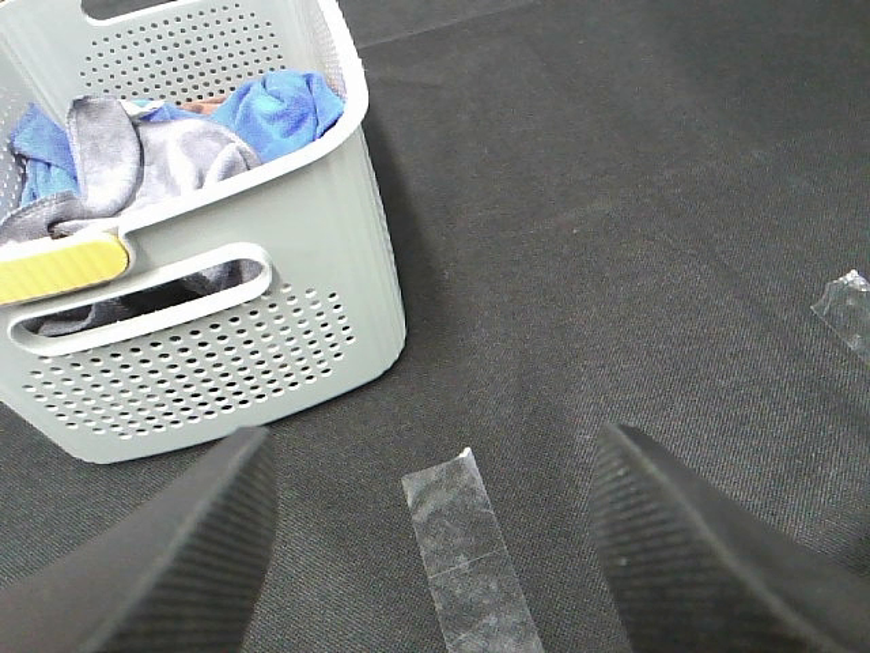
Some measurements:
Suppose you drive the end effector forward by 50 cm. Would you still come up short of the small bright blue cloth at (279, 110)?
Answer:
nope
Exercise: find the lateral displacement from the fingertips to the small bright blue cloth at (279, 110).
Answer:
left 0.110 m
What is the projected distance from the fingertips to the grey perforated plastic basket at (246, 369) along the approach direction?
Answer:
0.241 m
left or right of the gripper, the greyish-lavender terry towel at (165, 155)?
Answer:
left
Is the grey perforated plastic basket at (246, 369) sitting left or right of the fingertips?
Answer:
left
